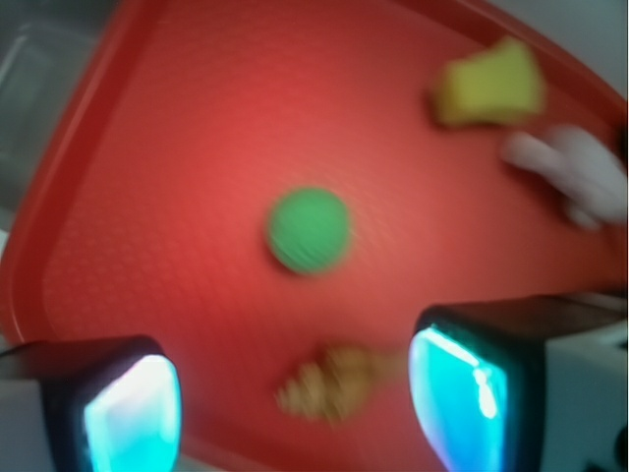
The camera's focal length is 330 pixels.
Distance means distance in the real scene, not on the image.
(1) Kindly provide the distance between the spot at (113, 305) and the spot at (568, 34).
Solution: 31.0 cm.
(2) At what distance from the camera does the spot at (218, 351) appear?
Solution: 17.0 cm.
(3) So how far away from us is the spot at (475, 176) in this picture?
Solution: 17.9 cm.
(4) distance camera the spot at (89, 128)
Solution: 16.5 cm.
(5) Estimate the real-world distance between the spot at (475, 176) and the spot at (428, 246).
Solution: 4.9 cm.
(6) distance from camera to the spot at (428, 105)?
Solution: 17.9 cm.
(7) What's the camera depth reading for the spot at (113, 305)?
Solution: 16.8 cm.
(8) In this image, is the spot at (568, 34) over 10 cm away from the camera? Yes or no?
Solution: Yes.
